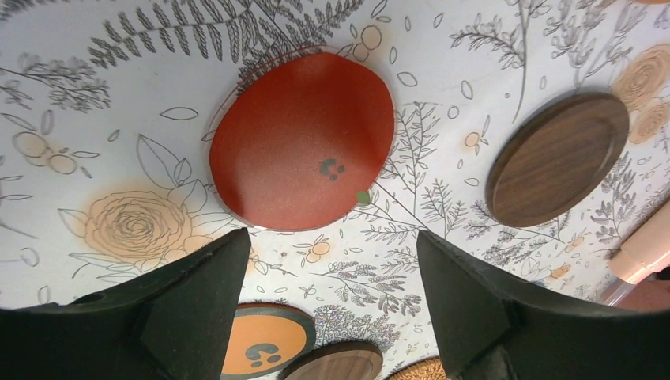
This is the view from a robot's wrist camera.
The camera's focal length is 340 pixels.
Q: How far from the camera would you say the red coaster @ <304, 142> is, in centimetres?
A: 14.1 cm.
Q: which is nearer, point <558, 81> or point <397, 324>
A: Point <558, 81>.
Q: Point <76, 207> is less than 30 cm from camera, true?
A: Yes.
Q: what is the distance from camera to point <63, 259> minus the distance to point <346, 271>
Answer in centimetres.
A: -6.1 cm.
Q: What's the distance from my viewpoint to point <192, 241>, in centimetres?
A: 15.9 cm.
